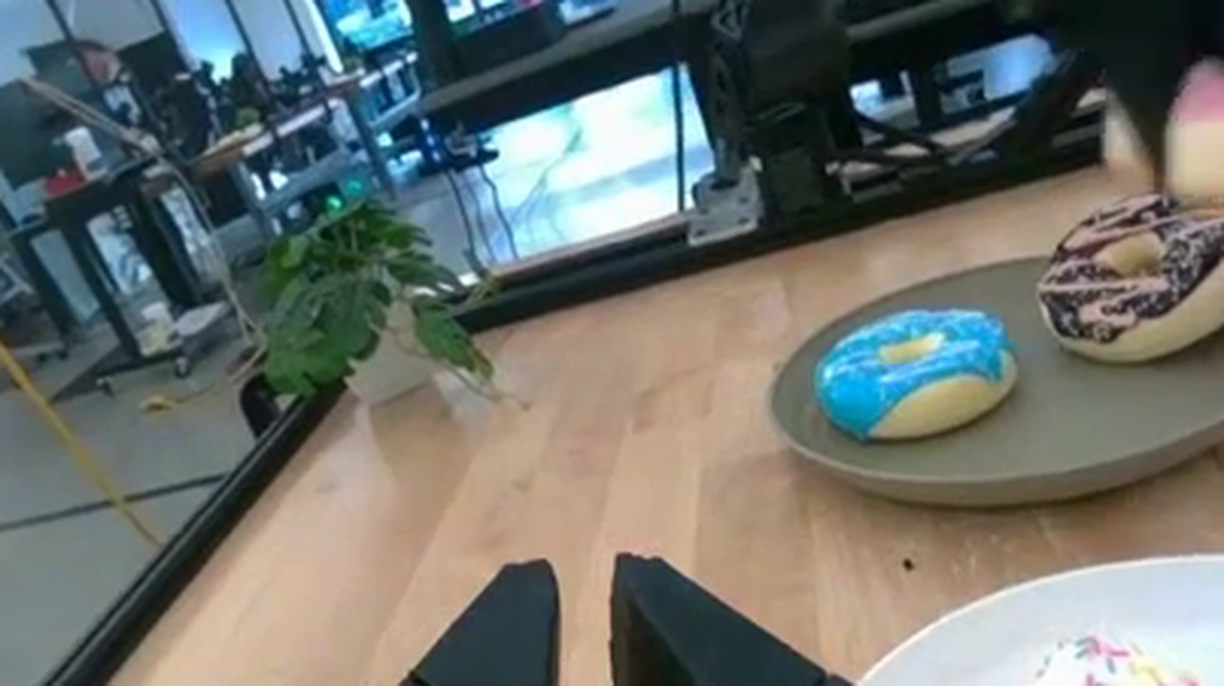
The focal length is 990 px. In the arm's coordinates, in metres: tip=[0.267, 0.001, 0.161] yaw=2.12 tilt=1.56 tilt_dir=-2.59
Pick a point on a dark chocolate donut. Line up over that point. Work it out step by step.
Dark chocolate donut: at (1146, 277)
Where the gripper would land: below the picture
Gap right in the picture ≈ 0.234 m
Gap up in the picture ≈ 0.292 m
Picture right, in the arm's axes = (cos(yaw), sin(yaw)) = (cos(2.12), sin(2.12)) = (-0.522, 0.853)
Picture up, in the arm's axes = (-sin(yaw), cos(yaw)) = (-0.853, -0.522)
Move = gap right · picture right + gap up · picture up = 0.234 · (-0.522, 0.853) + 0.292 · (-0.853, -0.522) = (-0.371, 0.047) m
Goal = tip + move = (0.267, 0.001) + (-0.371, 0.047) = (-0.104, 0.048) m
Length of the move = √((-0.371)² + 0.047²) = 0.374 m
Lined up to begin with (within 0.02 m)? 0.374 ≥ 0.02, so no
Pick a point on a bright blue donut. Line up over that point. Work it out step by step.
Bright blue donut: at (915, 374)
Where the gripper would land: below the picture
Gap right in the picture ≈ 0.135 m
Gap up in the picture ≈ 0.286 m
Picture right, in the arm's axes = (cos(yaw), sin(yaw)) = (cos(2.12), sin(2.12)) = (-0.522, 0.853)
Picture up, in the arm's axes = (-sin(yaw), cos(yaw)) = (-0.853, -0.522)
Move = gap right · picture right + gap up · picture up = 0.135 · (-0.522, 0.853) + 0.286 · (-0.853, -0.522) = (-0.314, -0.034) m
Goal = tip + move = (0.267, 0.001) + (-0.314, -0.034) = (-0.047, -0.033) m
Length of the move = √((-0.314)² + (-0.034)²) = 0.316 m
Lined up to begin with (within 0.02 m)? 0.316 ≥ 0.02, so no
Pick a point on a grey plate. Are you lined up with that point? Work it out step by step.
Grey plate: at (1025, 432)
Where the gripper would land: below the picture
Gap right in the picture ≈ 0.163 m
Gap up in the picture ≈ 0.261 m
Picture right, in the arm's axes = (cos(yaw), sin(yaw)) = (cos(2.12), sin(2.12)) = (-0.522, 0.853)
Picture up, in the arm's axes = (-sin(yaw), cos(yaw)) = (-0.853, -0.522)
Move = gap right · picture right + gap up · picture up = 0.163 · (-0.522, 0.853) + 0.261 · (-0.853, -0.522) = (-0.308, 0.003) m
Goal = tip + move = (0.267, 0.001) + (-0.308, 0.003) = (-0.041, 0.004) m
Length of the move = √((-0.308)² + 0.003²) = 0.308 m
Lined up (within 0.02 m)? 0.308 ≥ 0.02, so no
